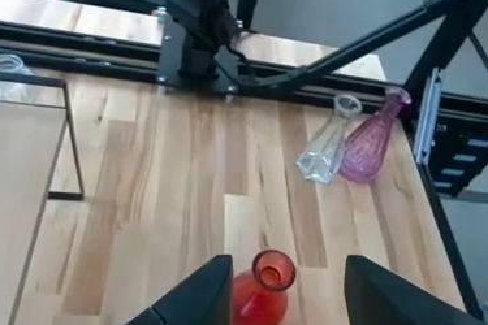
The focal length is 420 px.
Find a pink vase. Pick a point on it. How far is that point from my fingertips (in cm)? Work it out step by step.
Where the fingertips would meet: pixel (295, 274), depth ~ 11.0 cm
Pink vase: pixel (367, 141), depth ~ 59.0 cm
Forward = object depth - fingertip depth = 59.0 - 11.0 = 48.0 cm
Right of the fingertips ~ 14.5 cm
Down from the fingertips ~ -10.3 cm
Straight-line distance = sqrt(forward**2 + right**2 + down**2) = sqrt(48.0**2 + 14.5**2 + (-10.3)**2) = 51.2 cm
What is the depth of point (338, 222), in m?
0.586
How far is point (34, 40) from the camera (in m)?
0.651
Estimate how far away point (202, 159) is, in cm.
59.9
